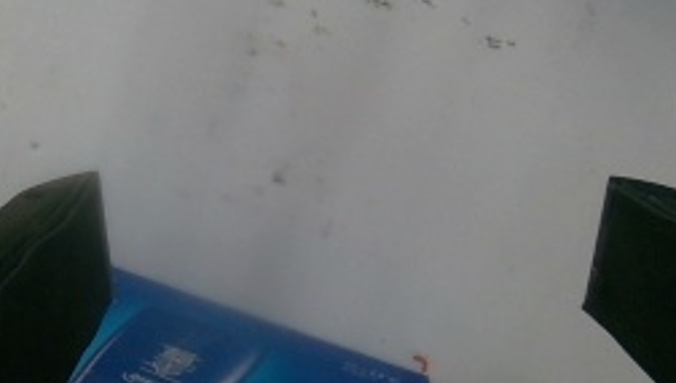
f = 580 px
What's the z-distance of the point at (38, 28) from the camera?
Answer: 34.2 centimeters
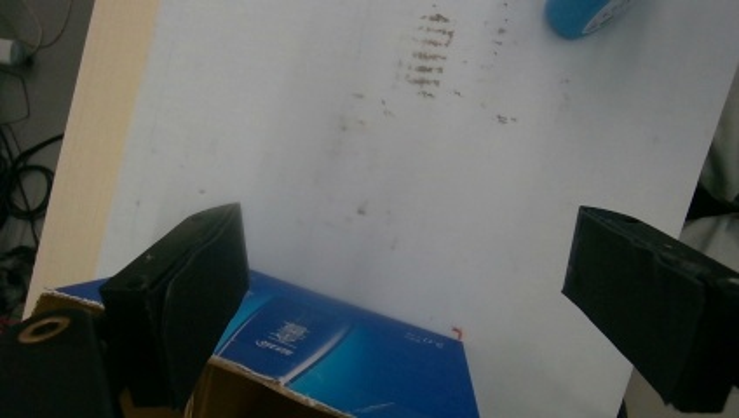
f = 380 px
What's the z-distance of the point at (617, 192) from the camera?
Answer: 30.7 centimeters
